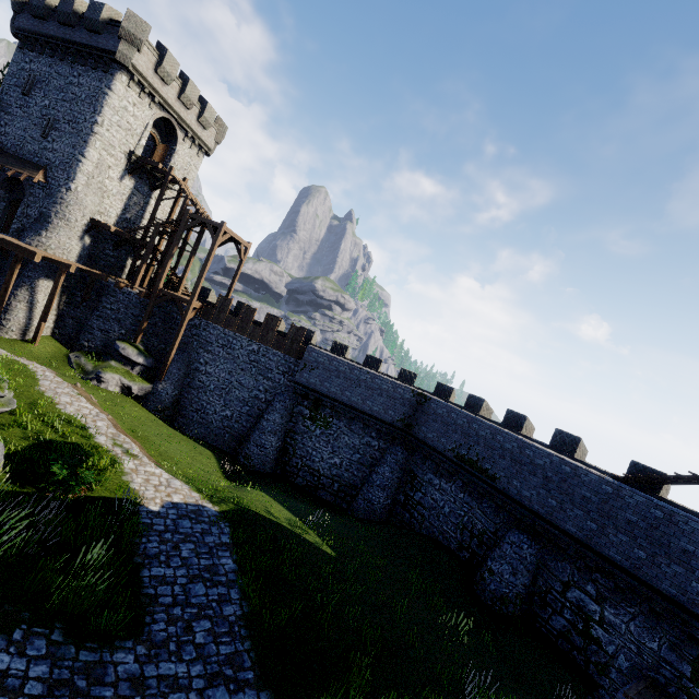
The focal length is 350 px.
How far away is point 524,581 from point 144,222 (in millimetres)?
35976

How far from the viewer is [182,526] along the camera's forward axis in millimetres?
11391

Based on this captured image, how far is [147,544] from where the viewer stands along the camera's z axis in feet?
33.2

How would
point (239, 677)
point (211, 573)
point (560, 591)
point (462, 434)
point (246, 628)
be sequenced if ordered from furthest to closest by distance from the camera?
point (462, 434) > point (560, 591) > point (211, 573) > point (246, 628) > point (239, 677)

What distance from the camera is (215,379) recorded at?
25047 mm

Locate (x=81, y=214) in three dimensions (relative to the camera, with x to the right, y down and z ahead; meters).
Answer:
(-18.95, -9.53, 24.70)

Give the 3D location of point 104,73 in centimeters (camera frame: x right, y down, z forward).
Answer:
(-1700, -1912, 2423)

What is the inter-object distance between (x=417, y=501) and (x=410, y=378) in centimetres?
904

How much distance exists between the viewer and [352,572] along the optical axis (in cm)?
1284

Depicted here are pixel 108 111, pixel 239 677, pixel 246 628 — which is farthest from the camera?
pixel 108 111

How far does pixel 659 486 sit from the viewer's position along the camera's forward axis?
1525 cm

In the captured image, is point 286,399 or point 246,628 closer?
point 246,628

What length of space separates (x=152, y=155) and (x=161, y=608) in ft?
112

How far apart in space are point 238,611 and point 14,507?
21.7ft

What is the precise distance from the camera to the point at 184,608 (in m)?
8.57

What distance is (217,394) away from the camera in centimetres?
2494

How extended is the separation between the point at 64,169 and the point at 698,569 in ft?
127

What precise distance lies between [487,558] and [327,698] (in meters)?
11.1

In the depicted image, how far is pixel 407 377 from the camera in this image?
26.3m

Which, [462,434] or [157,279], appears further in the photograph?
[157,279]

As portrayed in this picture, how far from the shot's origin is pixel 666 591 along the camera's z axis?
1119 centimetres

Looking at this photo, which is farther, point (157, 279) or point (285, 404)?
point (157, 279)

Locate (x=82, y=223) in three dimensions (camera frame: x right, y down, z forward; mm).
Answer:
(-19066, -9007, 24953)
